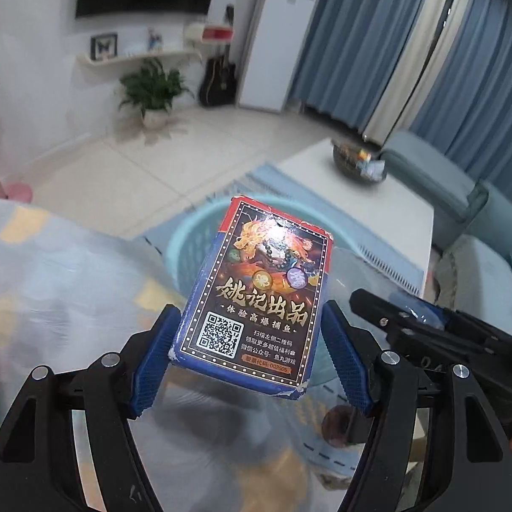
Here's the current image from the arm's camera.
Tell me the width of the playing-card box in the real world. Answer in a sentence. The real width of the playing-card box is roughly 5.4 cm.
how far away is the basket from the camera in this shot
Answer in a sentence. The distance between the camera and the basket comes out to 31.6 cm.
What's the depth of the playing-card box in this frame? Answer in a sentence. The distance from the camera to the playing-card box is 10.6 cm.
